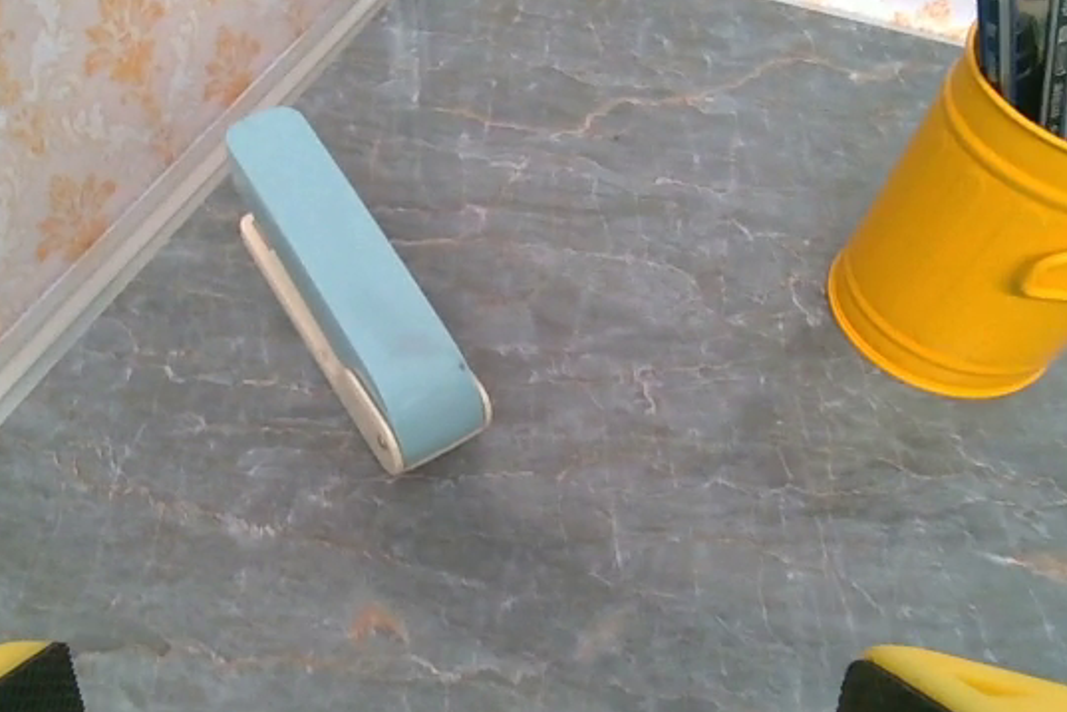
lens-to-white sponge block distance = not in view
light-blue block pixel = x=356, y=315
